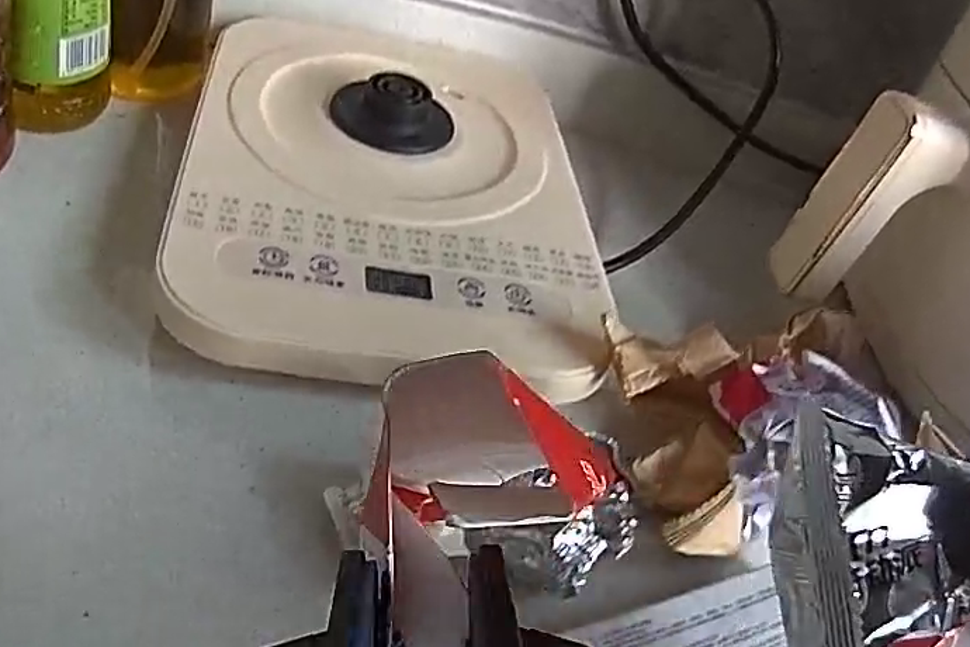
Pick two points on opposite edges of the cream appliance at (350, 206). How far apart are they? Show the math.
Physical span ≈ 16.7 cm
Opposite edges: (178, 180), (595, 243)
Span in pixels = √((595 − 178)² + (243 − 180)²) = 422 px
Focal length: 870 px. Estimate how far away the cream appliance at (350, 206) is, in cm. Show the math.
Distance = focal length × physical span ÷ span in pixels = 870 × 16.7 ÷ 422 = 34.4 cm
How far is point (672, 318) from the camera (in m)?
0.372
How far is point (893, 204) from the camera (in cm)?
33.0
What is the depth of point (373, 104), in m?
0.359
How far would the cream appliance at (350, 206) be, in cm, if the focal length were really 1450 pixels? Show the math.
Distance = focal length × physical span ÷ span in pixels = 1450 × 16.7 ÷ 422 = 57.4 cm
